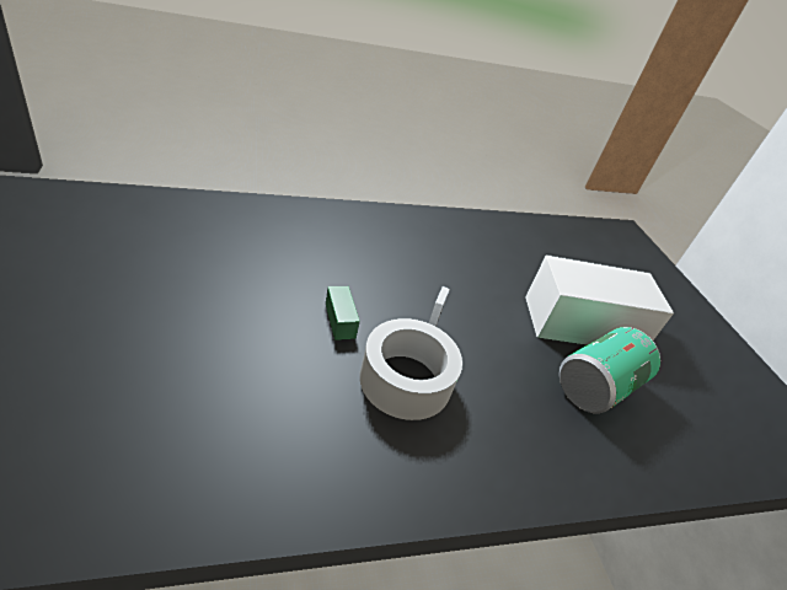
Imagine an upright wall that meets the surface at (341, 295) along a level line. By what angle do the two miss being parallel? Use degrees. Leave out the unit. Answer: 90
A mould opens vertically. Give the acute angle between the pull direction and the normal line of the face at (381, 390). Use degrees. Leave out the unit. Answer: 90
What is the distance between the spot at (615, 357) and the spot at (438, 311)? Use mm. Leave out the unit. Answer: 211
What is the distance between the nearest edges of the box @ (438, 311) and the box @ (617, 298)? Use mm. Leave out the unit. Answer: 143
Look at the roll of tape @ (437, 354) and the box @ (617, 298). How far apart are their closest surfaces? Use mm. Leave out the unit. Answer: 161
